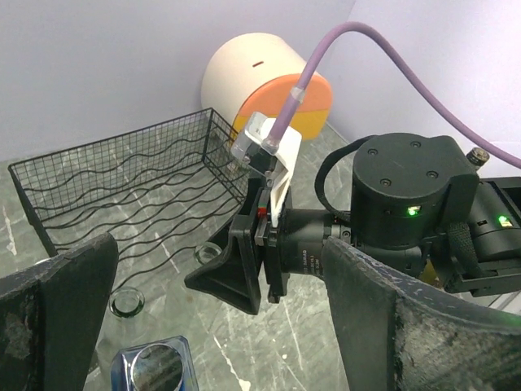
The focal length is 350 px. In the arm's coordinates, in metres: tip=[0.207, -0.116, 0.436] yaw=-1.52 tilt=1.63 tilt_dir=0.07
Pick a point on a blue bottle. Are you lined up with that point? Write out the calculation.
Blue bottle: at (153, 366)
Going straight down, the gripper lands at: (176, 357)
Gap right in the picture ≈ -0.015 m
Gap up in the picture ≈ -0.006 m
Picture right, in the arm's axes = (cos(yaw), sin(yaw)) = (cos(-1.52), sin(-1.52)) = (0.051, -0.999)
Picture up, in the arm's axes = (-sin(yaw), cos(yaw)) = (0.999, 0.051)
Move = gap right · picture right + gap up · picture up = -0.015 · (0.051, -0.999) + (-0.006) · (0.999, 0.051) = (-0.007, 0.015) m
Target = tip + move = (0.207, -0.116) + (-0.007, 0.015) = (0.200, -0.101) m
Distance to move = √((-0.007)² + 0.015²) = 0.017 m
Lined up (within 0.02 m)? 0.017 < 0.02, so yes
